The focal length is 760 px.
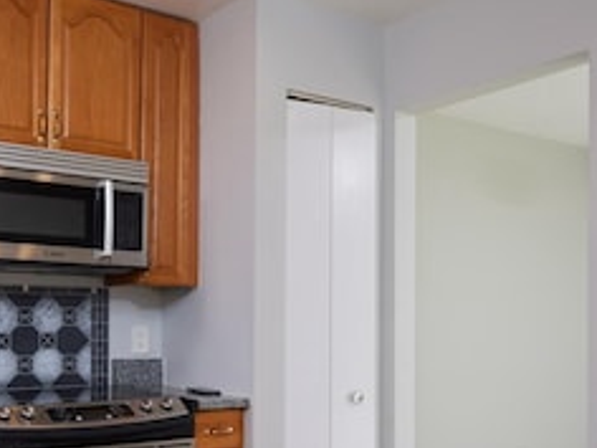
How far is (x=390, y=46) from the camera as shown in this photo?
338cm

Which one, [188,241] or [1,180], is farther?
[188,241]

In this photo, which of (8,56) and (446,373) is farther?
(446,373)

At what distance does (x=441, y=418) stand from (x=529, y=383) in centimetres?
92

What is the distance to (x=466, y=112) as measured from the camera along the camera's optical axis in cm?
480

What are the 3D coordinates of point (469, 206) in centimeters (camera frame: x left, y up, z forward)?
(-100, 8, 491)

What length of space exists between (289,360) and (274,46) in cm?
117

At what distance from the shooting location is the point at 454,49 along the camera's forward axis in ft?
10.3

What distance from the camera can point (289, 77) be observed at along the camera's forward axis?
3.00 m

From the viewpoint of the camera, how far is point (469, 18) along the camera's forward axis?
10.2 ft

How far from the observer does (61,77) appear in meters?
2.74

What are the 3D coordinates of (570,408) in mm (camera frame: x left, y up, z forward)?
(-1835, -1299, 5453)

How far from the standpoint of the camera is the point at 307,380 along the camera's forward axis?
292 cm

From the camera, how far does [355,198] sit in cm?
317

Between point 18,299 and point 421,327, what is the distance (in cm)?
249

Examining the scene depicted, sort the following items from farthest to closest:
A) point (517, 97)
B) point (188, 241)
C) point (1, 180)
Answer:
point (517, 97)
point (188, 241)
point (1, 180)

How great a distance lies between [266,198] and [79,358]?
1.01 metres

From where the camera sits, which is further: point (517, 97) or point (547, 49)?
point (517, 97)

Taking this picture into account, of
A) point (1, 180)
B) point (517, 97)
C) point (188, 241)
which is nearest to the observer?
point (1, 180)

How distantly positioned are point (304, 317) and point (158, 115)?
0.97 m

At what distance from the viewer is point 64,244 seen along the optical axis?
104 inches

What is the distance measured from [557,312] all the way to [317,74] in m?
3.10

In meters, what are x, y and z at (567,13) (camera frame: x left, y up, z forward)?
(-0.85, 0.66, 2.80)
